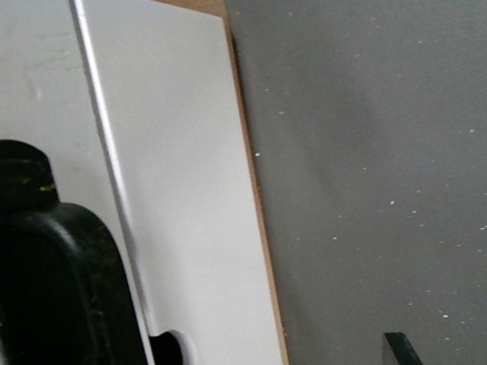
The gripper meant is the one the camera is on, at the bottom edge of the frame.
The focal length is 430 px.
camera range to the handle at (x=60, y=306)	0.134 m
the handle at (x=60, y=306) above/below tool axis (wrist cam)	0.031 m up
